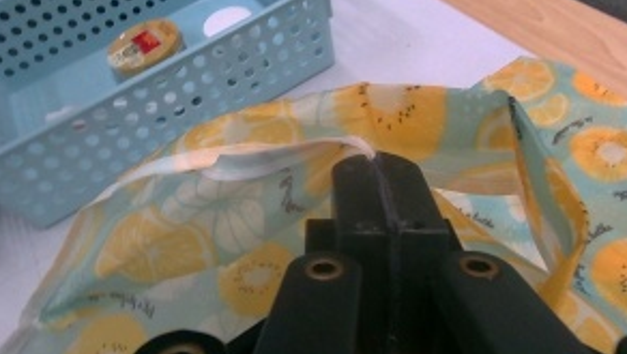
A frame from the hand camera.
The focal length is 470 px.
(1) How far into the scene is pixel (570, 116), counting from the camera, in mm?
Solution: Somewhere near 302 mm.
(2) How far into the scene is pixel (74, 116), counting from the camera, in mm?
Solution: Somewhere near 297 mm.
(3) How far into the scene is pixel (469, 292), counting from the camera, in mm?
Solution: Somewhere near 65 mm.
(4) How far into the scene is pixel (443, 35), counting from the camera, in mm?
Solution: Somewhere near 387 mm.
(5) How far into the scene is pixel (355, 43), counting from the camera, in mm?
Solution: Somewhere near 403 mm.
(6) How far into the scene is pixel (376, 13), counting from the camera, in mm?
Solution: Somewhere near 421 mm.
(7) Guess how far pixel (361, 11) is from the lens. Give it in mm.
Solution: It's 428 mm away.
(8) Not the pixel distance, the real one: how far is pixel (74, 116) from pixel (443, 35), in mm?
Solution: I'd say 287 mm.
